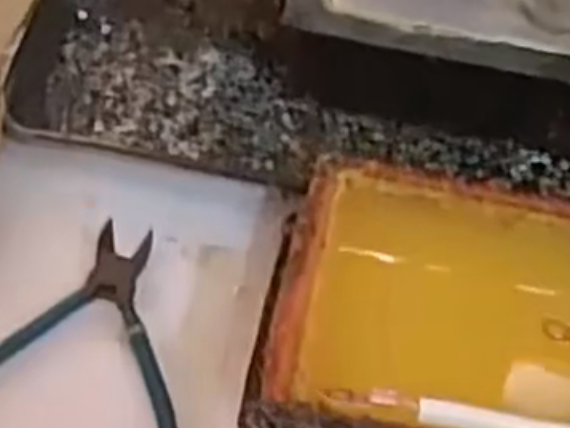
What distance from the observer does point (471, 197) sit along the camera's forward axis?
0.531 meters

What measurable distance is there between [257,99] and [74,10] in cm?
12.6

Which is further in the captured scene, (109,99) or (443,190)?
(109,99)

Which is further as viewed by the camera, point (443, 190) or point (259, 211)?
point (259, 211)

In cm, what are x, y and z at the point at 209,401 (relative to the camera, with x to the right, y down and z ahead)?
(-3.6, 9.2, 54.6)

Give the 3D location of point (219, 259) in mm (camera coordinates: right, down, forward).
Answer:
(-34, 24, 582)

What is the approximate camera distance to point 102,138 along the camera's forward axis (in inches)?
24.01

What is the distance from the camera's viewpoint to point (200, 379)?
551 millimetres

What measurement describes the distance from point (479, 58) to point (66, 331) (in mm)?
249

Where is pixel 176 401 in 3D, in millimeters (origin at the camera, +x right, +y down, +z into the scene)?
(-53, 91, 545)

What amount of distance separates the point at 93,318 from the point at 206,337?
0.058m

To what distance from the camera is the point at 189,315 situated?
1.864ft

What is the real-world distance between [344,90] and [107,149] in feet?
0.447

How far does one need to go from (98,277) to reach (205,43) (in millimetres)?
155

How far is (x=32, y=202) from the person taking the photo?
1.918 feet

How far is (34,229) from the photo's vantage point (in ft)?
1.899

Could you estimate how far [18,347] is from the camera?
0.561 m

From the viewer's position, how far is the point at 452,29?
1.810ft

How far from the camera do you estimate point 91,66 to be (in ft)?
2.082

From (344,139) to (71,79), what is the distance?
6.28 inches
